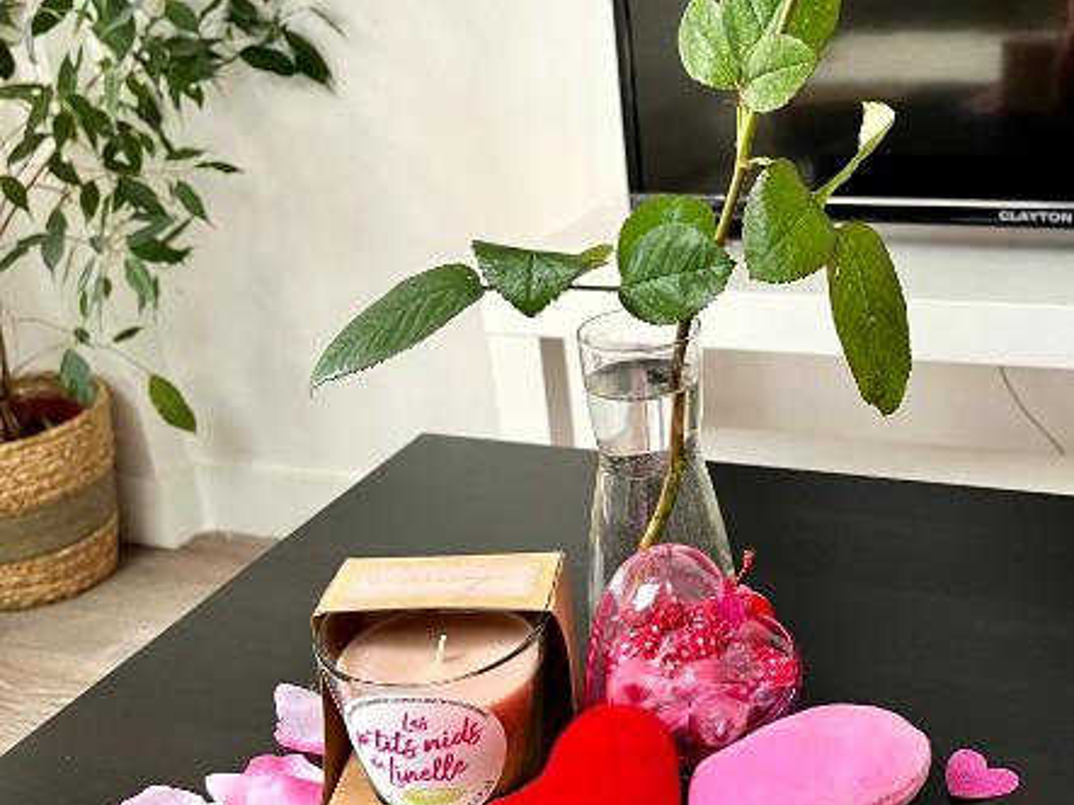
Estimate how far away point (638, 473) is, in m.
0.799
